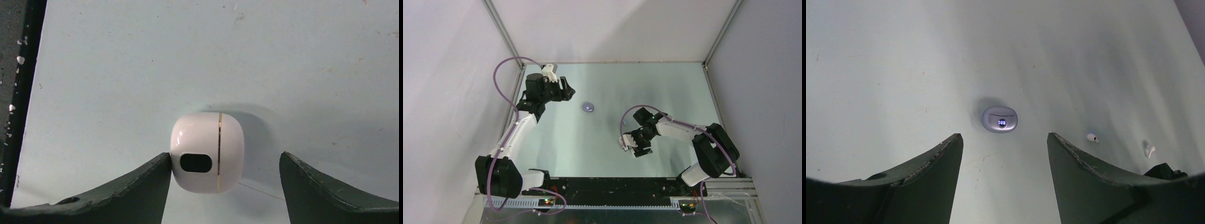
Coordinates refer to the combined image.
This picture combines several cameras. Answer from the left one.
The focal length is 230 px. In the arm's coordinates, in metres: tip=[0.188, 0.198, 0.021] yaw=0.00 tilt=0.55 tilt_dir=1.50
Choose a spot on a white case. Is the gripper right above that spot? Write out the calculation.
White case: pixel (205, 154)
Spot straight below the gripper: (225, 157)
Gap right in the image ≈ -0.011 m
Gap up in the image ≈ 0.009 m
Image right, in the arm's axes = (cos(yaw), sin(yaw)) = (cos(0.00), sin(0.00)) = (1.000, 0.000)
Image up, in the arm's axes = (-sin(yaw), cos(yaw)) = (0.000, 1.000)
Move = gap right × image right + gap up × image up = -0.011 × (1.000, 0.000) + 0.009 × (0.000, 1.000) = (-0.011, 0.009) m
Target = tip + move = (0.188, 0.198) + (-0.011, 0.009) = (0.177, 0.207) m
Length of the move = √((-0.011)² + 0.009²) = 0.014 m
Lined up (within 0.02 m)? 0.014 < 0.02, so yes
